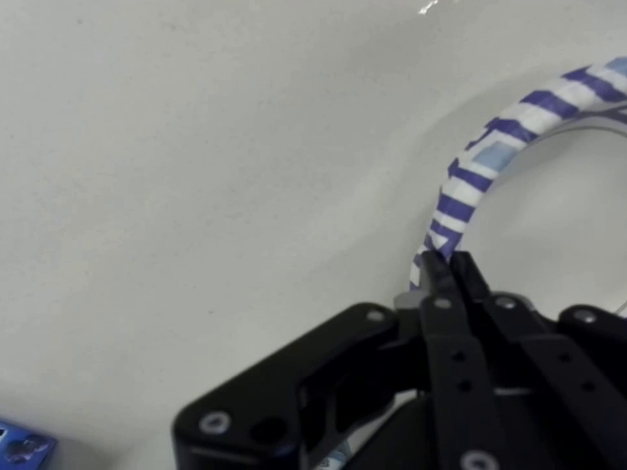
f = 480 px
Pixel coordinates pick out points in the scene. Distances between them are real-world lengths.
[request] What distance separates pixel (78, 150) from pixel (177, 85)? Spell it out.
[reply] Five centimetres.
[request] What's the camera depth reading for pixel (169, 156)? Spell it out.
[reply] Nineteen centimetres.
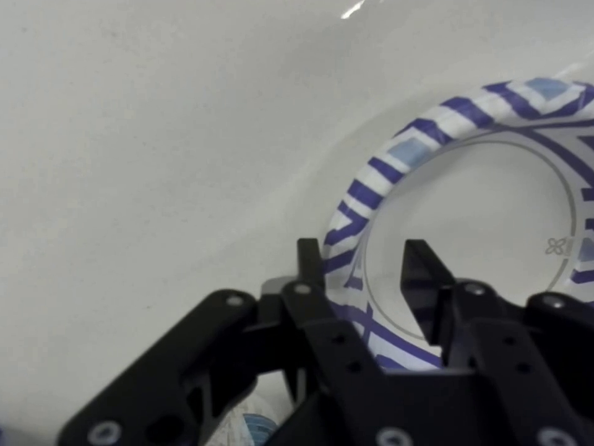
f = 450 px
[request] What distance separates pixel (378, 223) from pixel (205, 388)? Spell it out.
[reply] Twelve centimetres.
[request] What's the camera depth reading for pixel (514, 399)? Spell it out.
[reply] Eight centimetres.
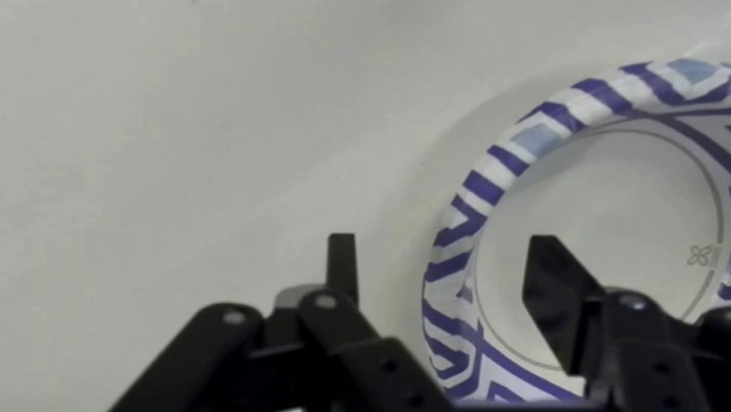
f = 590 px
[request] What distance separates pixel (493, 296) from pixel (422, 249)? Spell it out.
[reply] Three centimetres.
[request] What's the camera depth reading for pixel (639, 358)? Spell it out.
[reply] Ten centimetres.
